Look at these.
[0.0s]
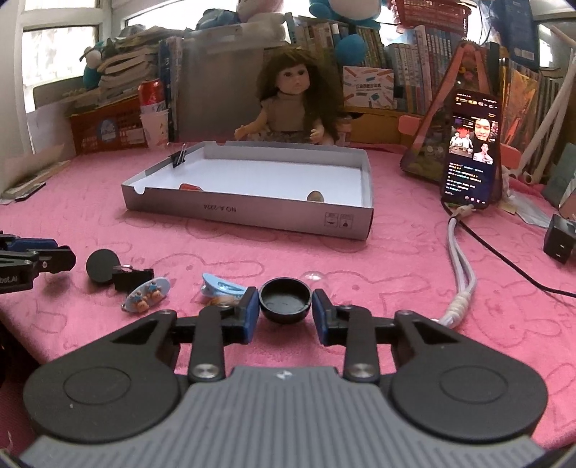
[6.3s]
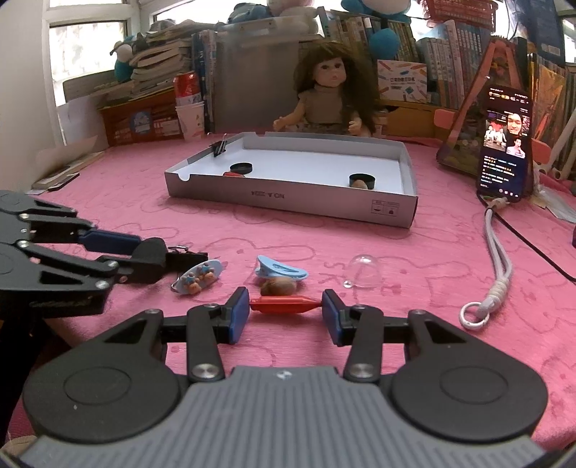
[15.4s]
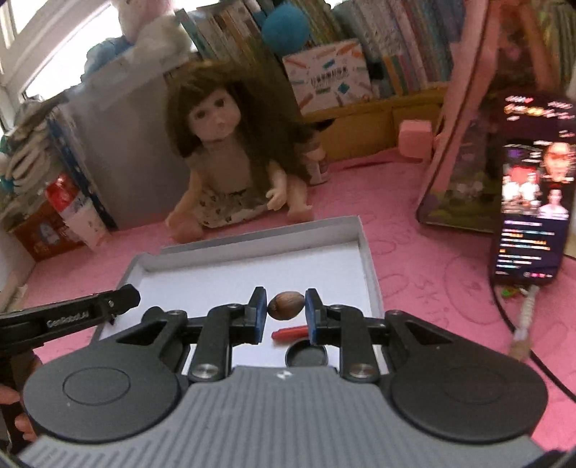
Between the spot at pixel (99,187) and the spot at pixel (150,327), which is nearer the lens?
The spot at pixel (150,327) is closer to the camera.
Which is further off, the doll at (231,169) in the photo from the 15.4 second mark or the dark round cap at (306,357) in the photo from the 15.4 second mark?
The doll is more distant.
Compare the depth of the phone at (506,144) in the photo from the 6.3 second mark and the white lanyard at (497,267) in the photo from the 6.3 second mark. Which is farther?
The phone lies farther out.
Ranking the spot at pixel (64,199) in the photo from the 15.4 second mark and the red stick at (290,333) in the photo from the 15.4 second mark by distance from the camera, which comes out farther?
Looks like the spot at pixel (64,199) in the photo from the 15.4 second mark.
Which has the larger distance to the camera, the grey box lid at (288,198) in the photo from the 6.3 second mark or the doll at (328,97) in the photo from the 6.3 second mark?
Probably the doll.
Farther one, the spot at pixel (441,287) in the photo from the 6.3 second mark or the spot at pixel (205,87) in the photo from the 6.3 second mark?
That would be the spot at pixel (205,87) in the photo from the 6.3 second mark.
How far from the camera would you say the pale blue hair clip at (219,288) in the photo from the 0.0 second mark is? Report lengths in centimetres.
Its depth is about 18.2 cm.
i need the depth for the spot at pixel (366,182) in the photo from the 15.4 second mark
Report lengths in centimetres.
Roughly 36.5 cm.
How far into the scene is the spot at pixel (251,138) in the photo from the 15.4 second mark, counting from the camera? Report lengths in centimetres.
It's about 32.9 cm away.
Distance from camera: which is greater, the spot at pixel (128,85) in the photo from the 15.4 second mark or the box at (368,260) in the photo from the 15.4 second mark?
The farther one is the spot at pixel (128,85) in the photo from the 15.4 second mark.
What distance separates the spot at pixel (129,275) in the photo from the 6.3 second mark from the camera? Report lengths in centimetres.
Close to 16.4 cm.
